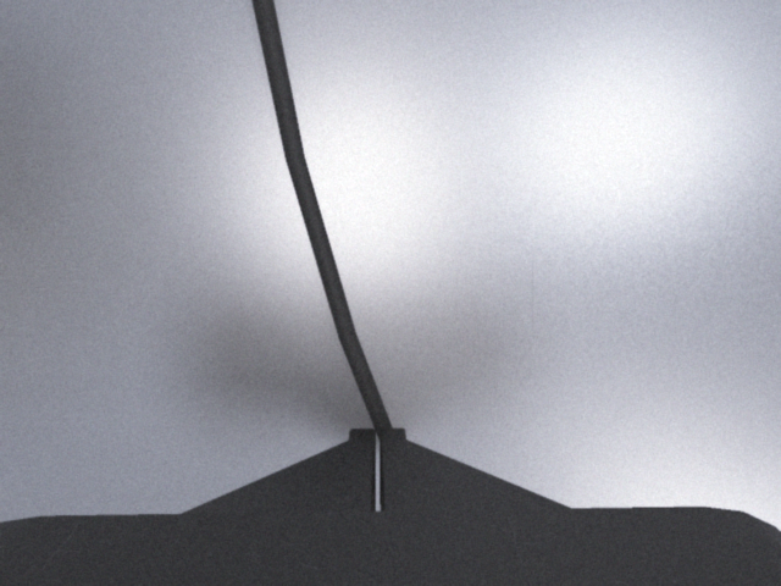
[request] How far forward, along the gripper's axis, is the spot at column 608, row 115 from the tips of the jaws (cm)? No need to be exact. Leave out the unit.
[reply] 1
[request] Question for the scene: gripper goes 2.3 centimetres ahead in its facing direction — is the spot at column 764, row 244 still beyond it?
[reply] No
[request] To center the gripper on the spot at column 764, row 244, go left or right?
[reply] right
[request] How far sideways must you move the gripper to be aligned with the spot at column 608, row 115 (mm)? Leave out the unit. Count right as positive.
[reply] 53
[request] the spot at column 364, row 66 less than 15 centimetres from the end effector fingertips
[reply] Yes
